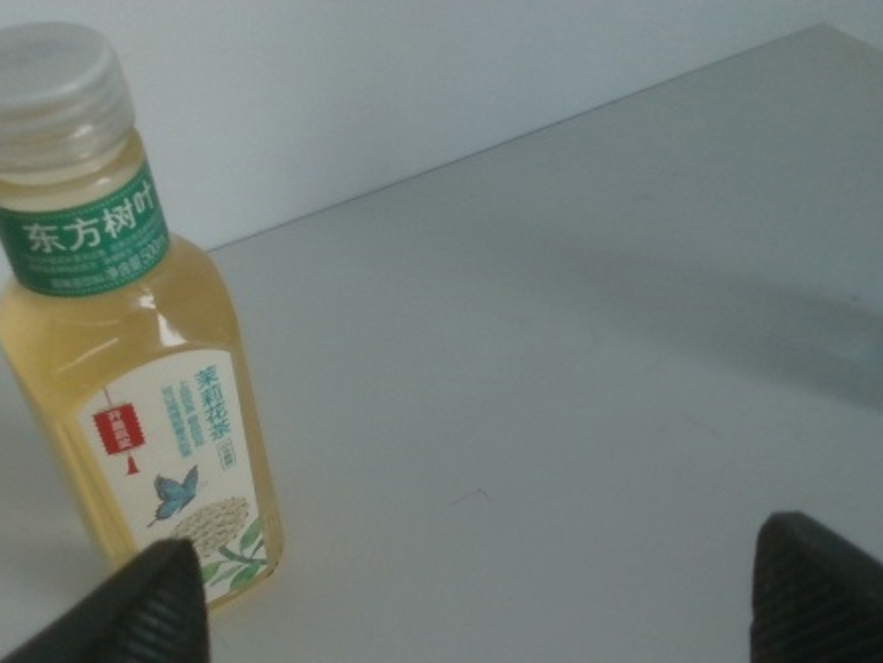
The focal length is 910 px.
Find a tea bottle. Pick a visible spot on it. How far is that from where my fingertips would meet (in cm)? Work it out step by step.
Where the fingertips would meet: pixel (486, 597), depth ≈ 11.9 cm
Tea bottle: pixel (137, 343), depth ≈ 24.7 cm
Ahead = object depth − fingertip depth = 24.7 − 11.9 = 12.8 cm
Right of the fingertips ≈ -9.1 cm
Down from the fingertips ≈ -3.6 cm
Straight-line distance = √(ahead² + right² + down²) = √(12.8² + (-9.1)² + (-3.6)²) = 16.1 cm
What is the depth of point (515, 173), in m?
0.576
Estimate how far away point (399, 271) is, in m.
0.503
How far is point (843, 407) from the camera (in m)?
0.421
